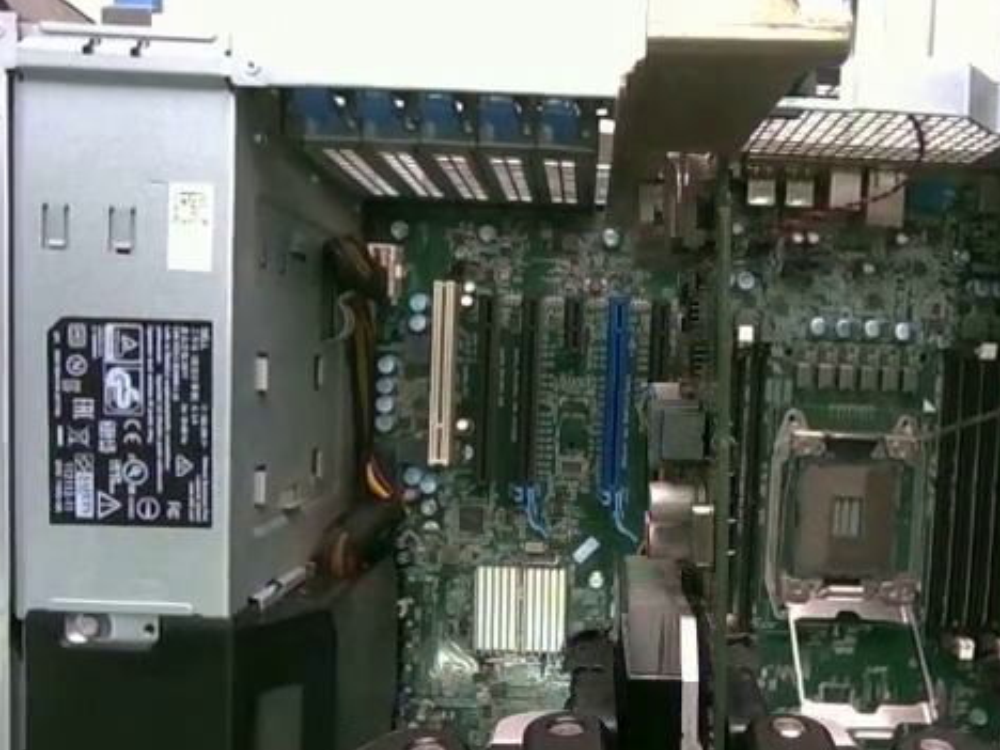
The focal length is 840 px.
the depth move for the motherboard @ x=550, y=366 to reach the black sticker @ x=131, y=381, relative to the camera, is closer
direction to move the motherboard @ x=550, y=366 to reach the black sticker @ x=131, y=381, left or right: left
